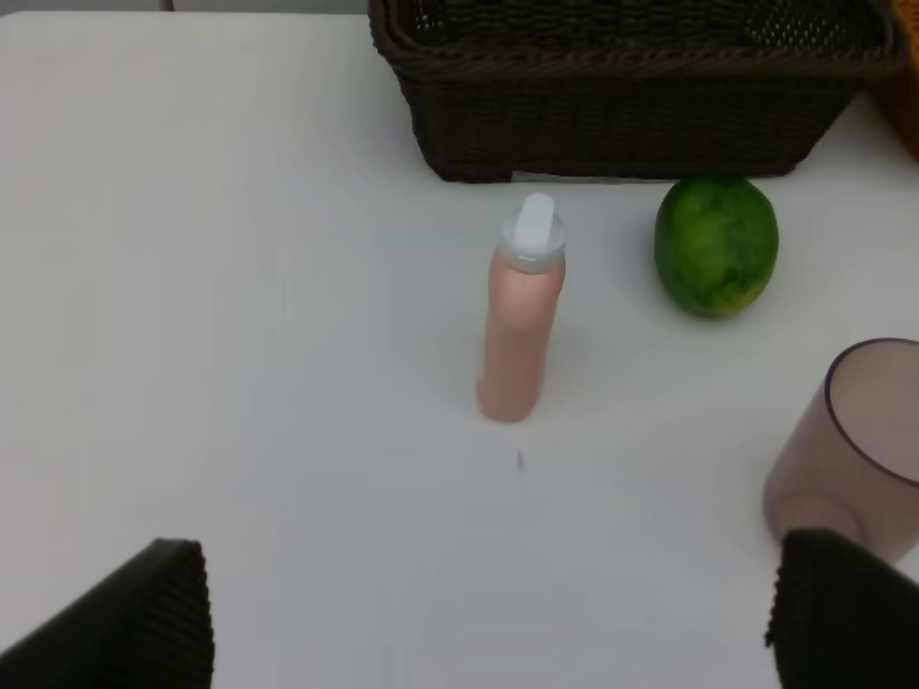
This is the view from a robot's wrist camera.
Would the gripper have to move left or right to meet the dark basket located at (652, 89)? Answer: The dark basket located at (652, 89)? right.
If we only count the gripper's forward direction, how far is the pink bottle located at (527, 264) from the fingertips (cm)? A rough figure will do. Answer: About 24 centimeters.
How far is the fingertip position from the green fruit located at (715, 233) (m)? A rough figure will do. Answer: It's 0.36 meters.
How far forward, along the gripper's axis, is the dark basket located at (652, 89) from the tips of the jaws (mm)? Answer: The dark basket located at (652, 89) is 388 millimeters ahead.
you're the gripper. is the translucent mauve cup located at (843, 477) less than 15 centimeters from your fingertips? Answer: No.
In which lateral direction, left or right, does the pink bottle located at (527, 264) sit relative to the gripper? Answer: My answer: right.
